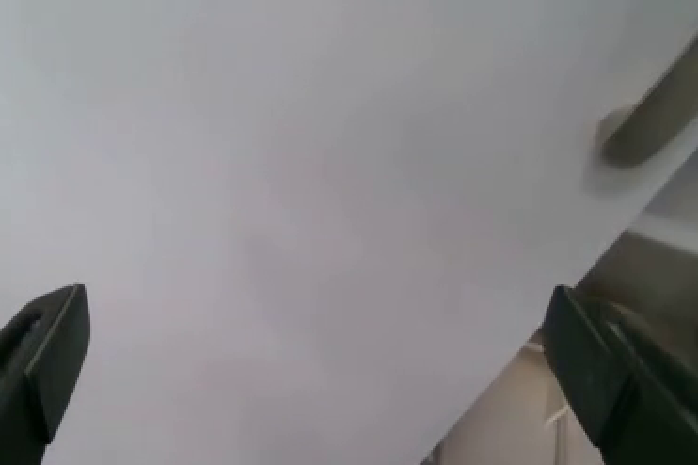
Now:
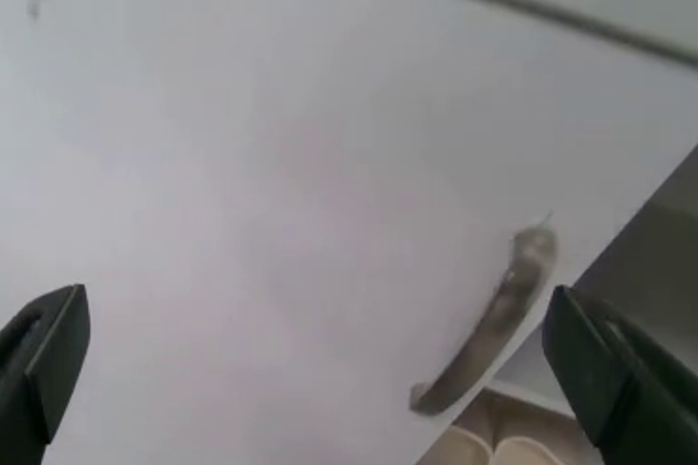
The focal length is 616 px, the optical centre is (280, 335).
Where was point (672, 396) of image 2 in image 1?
on the gripper
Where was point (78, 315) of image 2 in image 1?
on the gripper
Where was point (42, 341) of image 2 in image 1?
on the gripper
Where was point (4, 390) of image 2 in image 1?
on the gripper
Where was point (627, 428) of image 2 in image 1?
on the gripper
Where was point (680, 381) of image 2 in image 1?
on the gripper
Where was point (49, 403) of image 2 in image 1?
on the gripper
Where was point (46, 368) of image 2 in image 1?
on the gripper
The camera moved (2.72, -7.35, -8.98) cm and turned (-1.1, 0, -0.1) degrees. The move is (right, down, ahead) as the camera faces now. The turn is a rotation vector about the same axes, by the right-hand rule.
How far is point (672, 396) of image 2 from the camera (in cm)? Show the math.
Match in image 1: it moves with the camera, so can't triangulate
Estimated depth ≈ 9.0 cm
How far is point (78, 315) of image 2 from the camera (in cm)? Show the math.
Match in image 1: it moves with the camera, so can't triangulate
Estimated depth ≈ 11.8 cm
